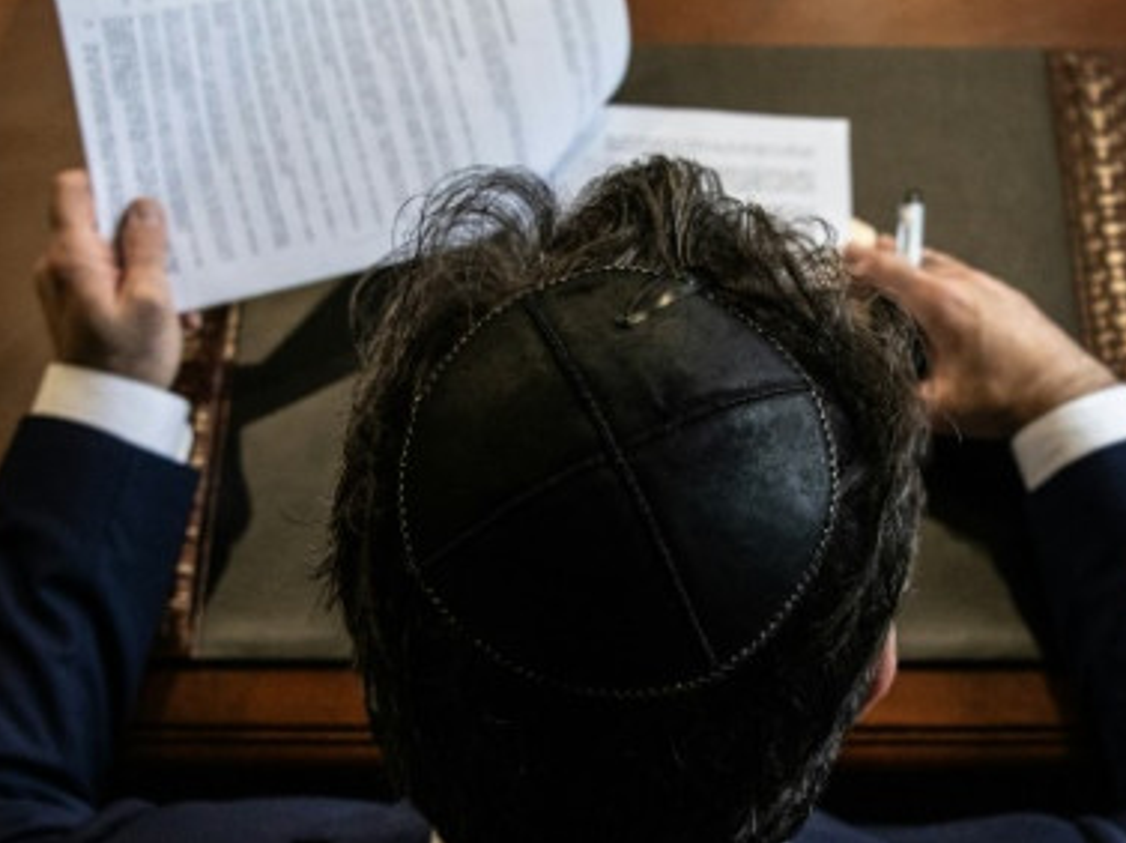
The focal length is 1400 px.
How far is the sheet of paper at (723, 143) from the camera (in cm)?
94.4
